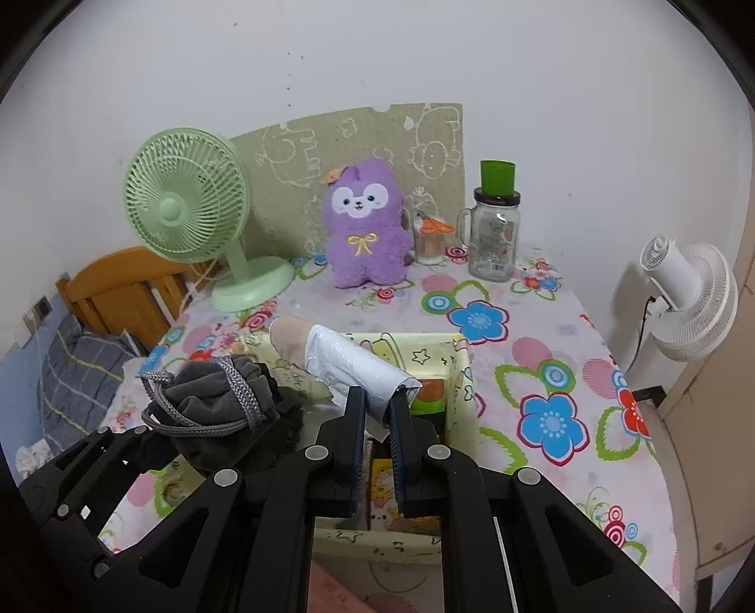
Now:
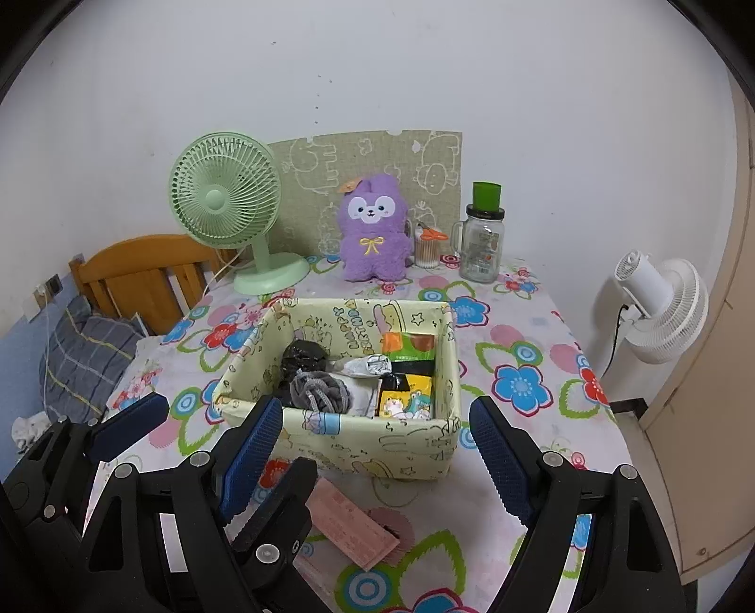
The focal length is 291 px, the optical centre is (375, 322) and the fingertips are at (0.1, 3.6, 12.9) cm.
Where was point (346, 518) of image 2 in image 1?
[338, 607]
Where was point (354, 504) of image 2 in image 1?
[348, 592]
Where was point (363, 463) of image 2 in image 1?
[358, 556]
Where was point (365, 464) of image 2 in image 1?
[361, 557]
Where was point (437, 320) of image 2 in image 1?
[448, 357]
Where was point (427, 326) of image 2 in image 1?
[434, 364]
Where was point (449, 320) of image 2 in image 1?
[465, 362]
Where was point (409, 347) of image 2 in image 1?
[411, 396]
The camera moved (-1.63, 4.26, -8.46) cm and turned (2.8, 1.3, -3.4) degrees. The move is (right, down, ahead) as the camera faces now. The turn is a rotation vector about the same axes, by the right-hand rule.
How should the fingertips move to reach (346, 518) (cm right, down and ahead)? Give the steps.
In image 1: (338, 607)
Lens distortion: too large to triangulate
Depth ≈ 20.2 cm
Right of the camera ≈ -2.4 cm
Down from the camera ≈ 16.3 cm
From the fingertips = (right, down, depth) - fingertips = (-2.4, 16.3, 20.2) - (0.1, 3.6, 12.9) = (-2.5, 12.7, 7.3) cm
Between the fingers? no
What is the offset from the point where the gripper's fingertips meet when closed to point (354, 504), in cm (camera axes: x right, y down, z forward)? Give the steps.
In image 1: (348, 592)
Lens distortion: too large to triangulate
Depth ≈ 21.4 cm
Right of the camera ≈ -1.8 cm
Down from the camera ≈ 15.6 cm
From the fingertips = (right, down, depth) - fingertips = (-1.8, 15.6, 21.4) - (0.1, 3.6, 12.9) = (-1.9, 12.0, 8.5) cm
Between the fingers? no
